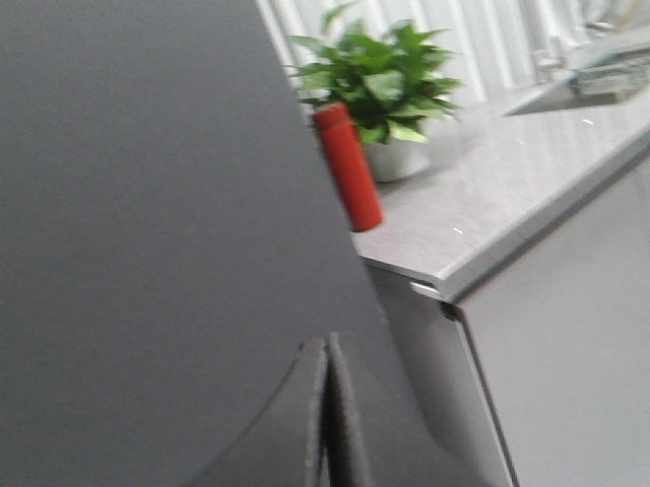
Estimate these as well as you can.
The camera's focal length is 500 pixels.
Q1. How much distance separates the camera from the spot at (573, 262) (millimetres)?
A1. 884 mm

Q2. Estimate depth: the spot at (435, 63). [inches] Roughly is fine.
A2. 44 in

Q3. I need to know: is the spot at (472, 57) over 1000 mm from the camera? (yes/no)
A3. Yes

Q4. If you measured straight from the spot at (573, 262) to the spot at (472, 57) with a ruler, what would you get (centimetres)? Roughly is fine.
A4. 97 cm

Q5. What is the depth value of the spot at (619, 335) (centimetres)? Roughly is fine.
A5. 100 cm

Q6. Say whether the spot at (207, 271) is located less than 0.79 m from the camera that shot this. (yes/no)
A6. Yes

